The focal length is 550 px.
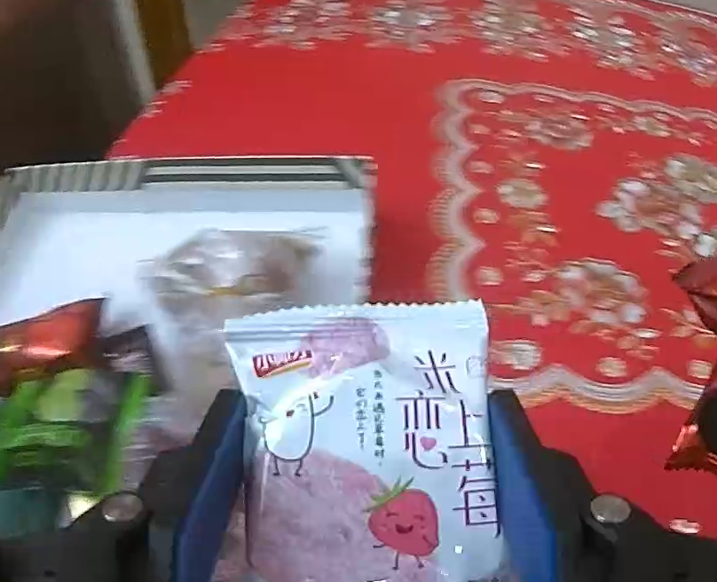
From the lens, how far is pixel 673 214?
0.30 meters

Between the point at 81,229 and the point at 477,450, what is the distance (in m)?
0.27

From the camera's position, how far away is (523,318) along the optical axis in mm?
250

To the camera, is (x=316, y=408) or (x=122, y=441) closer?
(x=316, y=408)

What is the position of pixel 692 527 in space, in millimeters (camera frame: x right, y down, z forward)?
(135, 99, 177)

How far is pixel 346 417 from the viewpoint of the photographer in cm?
11.0

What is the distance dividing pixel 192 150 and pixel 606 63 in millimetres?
368

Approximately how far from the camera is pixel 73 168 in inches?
11.12

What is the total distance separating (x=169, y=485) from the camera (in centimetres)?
8.6

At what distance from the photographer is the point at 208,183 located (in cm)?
28.6

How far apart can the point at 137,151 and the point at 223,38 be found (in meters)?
0.19

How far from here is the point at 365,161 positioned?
0.27 metres

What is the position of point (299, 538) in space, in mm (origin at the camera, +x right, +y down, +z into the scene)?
(-11, 47, 96)

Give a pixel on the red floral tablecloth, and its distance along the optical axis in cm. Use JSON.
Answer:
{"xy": [594, 184], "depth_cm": 31.5}

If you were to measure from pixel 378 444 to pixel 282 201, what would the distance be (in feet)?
0.67

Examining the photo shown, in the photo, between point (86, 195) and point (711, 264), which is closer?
point (711, 264)

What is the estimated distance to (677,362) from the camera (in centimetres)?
22.9

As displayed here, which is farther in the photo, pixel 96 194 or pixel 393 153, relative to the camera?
pixel 393 153
